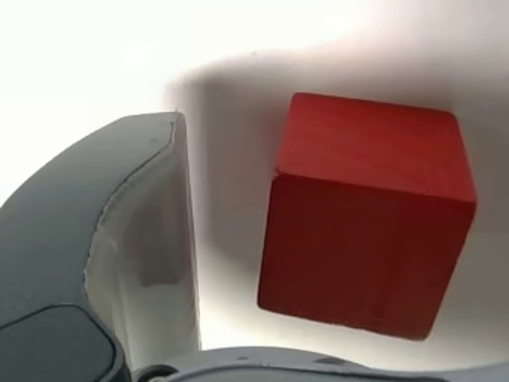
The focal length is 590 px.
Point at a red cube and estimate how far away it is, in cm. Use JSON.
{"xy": [370, 215], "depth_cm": 11.4}
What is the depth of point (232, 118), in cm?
15.9
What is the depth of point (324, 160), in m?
0.118
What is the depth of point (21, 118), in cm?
17.8
